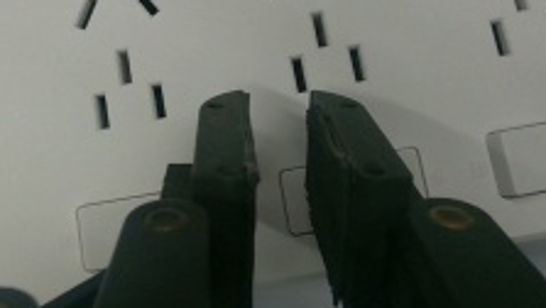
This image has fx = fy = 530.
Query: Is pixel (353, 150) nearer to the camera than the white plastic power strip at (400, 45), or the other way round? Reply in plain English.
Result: Out of the white plastic power strip at (400, 45) and pixel (353, 150), closest to the camera is pixel (353, 150).
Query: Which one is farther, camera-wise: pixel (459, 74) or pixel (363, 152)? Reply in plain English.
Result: Looking at pixel (459, 74) and pixel (363, 152), the one further back is pixel (459, 74).
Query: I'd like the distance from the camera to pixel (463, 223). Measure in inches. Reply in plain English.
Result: In this image, the depth of pixel (463, 223) is roughly 3 inches.
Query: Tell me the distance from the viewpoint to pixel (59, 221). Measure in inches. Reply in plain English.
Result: The z-distance from the camera to pixel (59, 221) is 4 inches.
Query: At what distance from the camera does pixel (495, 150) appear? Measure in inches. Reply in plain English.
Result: From the lens, pixel (495, 150) is about 4 inches away.
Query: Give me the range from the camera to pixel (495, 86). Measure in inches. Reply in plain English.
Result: The depth of pixel (495, 86) is 5 inches.
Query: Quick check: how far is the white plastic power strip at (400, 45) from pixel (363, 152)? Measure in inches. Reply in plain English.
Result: The vector from the white plastic power strip at (400, 45) to pixel (363, 152) has a length of 2 inches.
